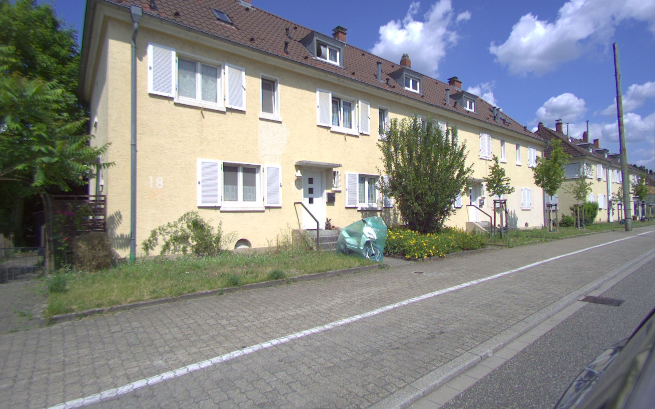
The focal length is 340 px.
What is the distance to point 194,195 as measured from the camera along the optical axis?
9644mm

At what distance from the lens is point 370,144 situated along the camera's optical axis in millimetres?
14072

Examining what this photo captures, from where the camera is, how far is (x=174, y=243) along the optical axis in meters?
9.27

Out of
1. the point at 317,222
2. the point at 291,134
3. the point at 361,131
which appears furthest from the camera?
the point at 361,131

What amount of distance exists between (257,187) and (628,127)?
2476 centimetres

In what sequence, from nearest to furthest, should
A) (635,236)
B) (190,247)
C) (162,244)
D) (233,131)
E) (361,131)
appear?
(162,244)
(190,247)
(233,131)
(361,131)
(635,236)

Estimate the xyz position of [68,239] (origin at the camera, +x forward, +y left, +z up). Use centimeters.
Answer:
(802, 604, -89)

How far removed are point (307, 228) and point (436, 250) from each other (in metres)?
4.54

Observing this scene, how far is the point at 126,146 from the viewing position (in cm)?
866

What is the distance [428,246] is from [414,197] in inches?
69.2

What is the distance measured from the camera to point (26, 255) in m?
7.45

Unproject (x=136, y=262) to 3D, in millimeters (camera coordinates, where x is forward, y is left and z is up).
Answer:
(7776, 4284, -1374)

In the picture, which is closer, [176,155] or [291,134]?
[176,155]

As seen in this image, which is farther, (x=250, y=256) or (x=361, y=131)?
(x=361, y=131)

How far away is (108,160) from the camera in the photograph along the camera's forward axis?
27.7 feet

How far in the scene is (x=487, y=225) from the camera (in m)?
18.5

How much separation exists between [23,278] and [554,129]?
4311cm

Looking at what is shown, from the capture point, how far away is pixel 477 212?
19.4 metres

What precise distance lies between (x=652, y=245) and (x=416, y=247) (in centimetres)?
991

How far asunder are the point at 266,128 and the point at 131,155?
13.4ft

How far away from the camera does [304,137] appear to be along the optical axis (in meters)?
12.1

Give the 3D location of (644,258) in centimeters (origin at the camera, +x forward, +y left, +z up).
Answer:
(955, -906, -157)

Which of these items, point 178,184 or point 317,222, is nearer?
point 178,184
